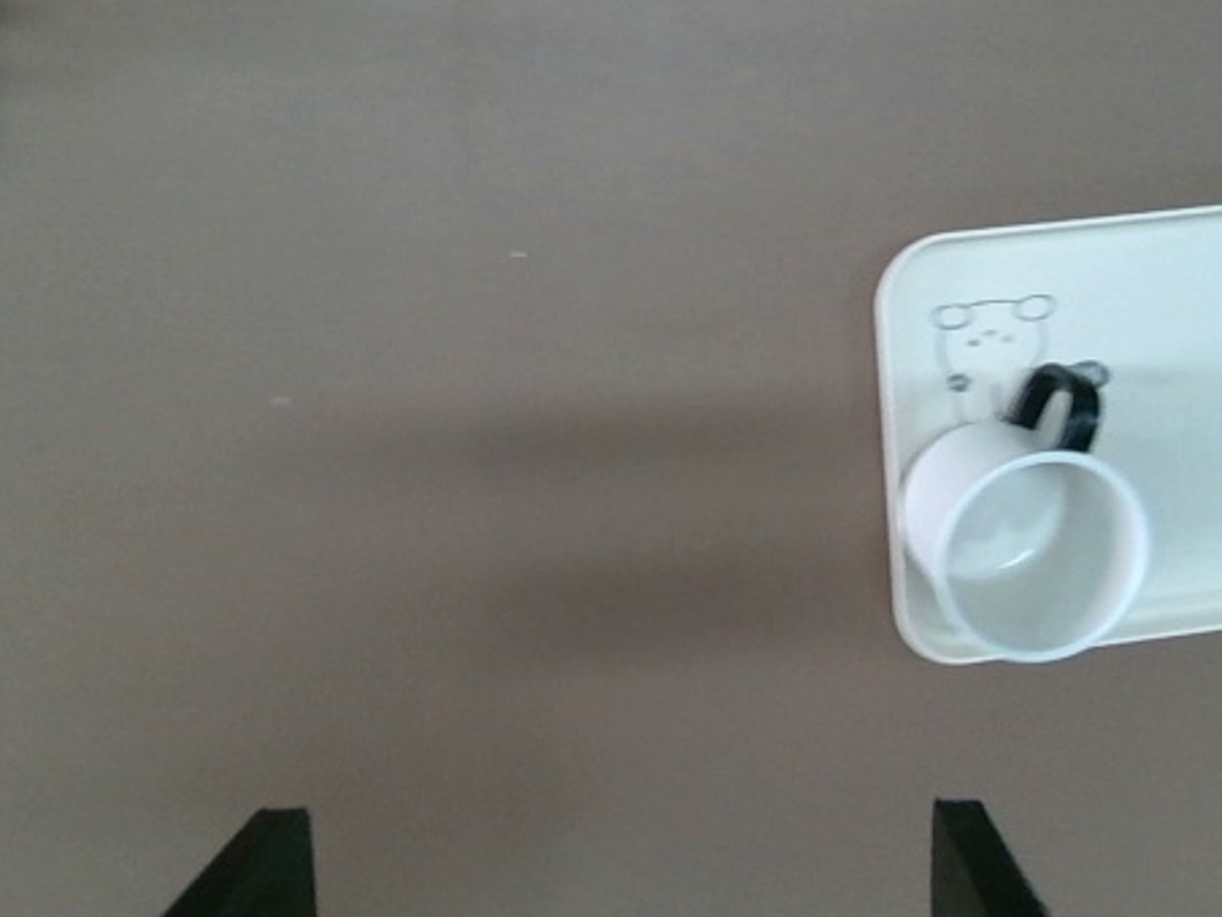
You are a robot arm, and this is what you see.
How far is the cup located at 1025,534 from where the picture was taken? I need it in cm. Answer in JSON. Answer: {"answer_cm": 53.5}
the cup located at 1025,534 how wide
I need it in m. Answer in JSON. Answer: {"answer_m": 0.091}
